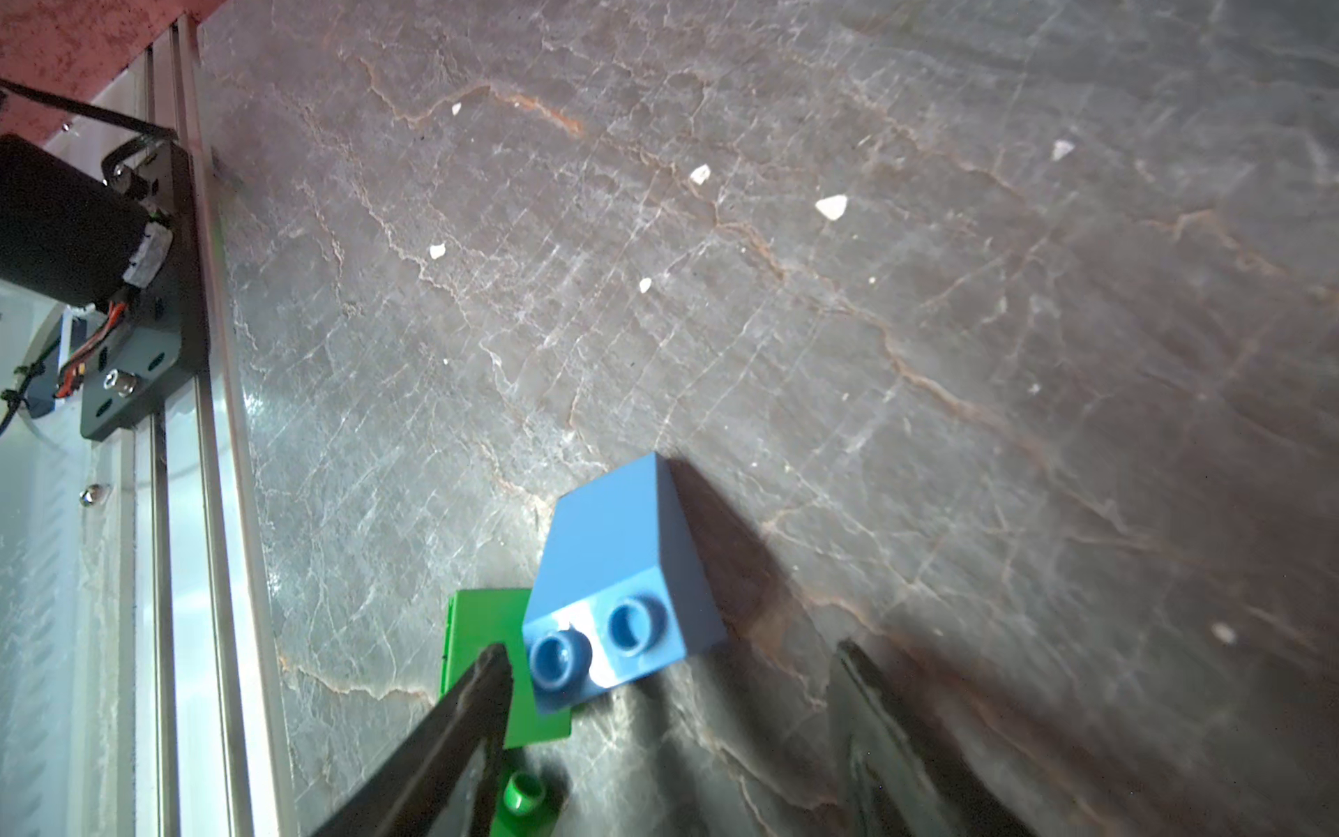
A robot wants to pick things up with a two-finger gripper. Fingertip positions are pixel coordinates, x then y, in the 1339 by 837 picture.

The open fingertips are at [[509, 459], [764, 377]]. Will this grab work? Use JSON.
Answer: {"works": false, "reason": "misses"}

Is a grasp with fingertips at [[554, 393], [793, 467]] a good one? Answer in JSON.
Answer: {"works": false, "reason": "misses"}

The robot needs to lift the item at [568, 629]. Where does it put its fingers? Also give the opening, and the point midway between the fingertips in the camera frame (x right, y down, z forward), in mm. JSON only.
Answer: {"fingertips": [[516, 620], [769, 533]], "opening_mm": 70, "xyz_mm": [-7, 41, 118]}

